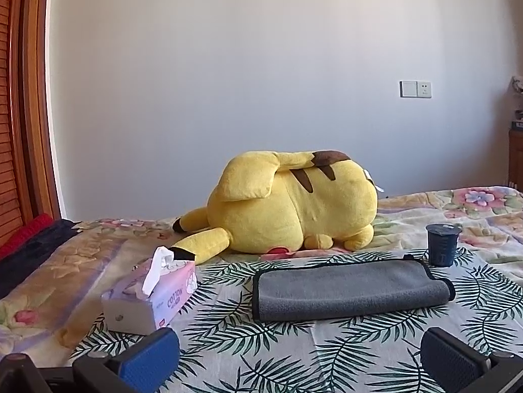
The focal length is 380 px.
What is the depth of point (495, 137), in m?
1.873
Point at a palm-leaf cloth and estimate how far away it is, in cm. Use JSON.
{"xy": [299, 364], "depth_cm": 42.1}
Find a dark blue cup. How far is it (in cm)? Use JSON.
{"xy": [443, 244], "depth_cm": 66.6}
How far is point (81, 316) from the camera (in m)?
0.544
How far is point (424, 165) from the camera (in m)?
1.910
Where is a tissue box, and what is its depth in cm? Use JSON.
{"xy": [153, 296], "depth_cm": 47.7}
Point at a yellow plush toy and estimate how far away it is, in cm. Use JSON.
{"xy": [289, 207], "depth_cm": 83.1}
